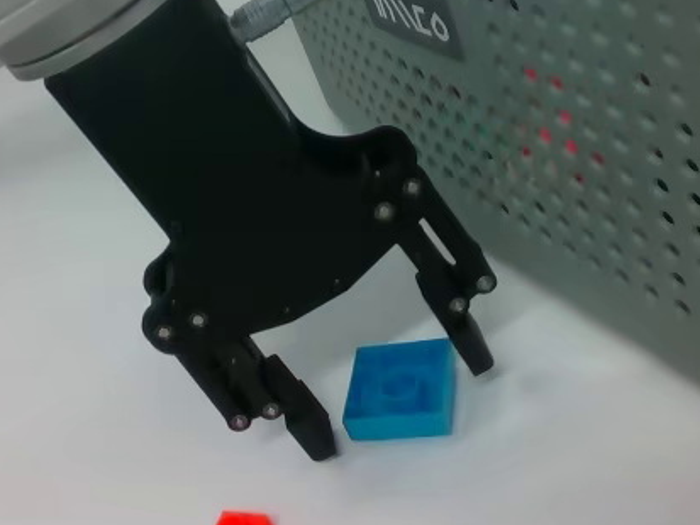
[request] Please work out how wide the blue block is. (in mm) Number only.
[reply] 33
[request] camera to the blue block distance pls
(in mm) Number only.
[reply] 320
